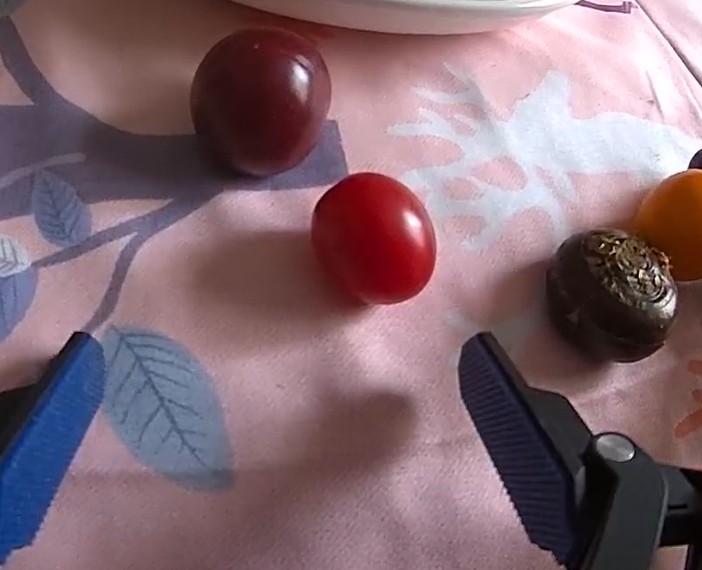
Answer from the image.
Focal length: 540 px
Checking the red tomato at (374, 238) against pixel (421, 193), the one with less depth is the red tomato at (374, 238).
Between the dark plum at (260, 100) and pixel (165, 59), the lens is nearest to the dark plum at (260, 100).
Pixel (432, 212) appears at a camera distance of 15.6 cm.
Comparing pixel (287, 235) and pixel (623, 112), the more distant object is pixel (623, 112).
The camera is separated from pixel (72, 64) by 15.4 cm.
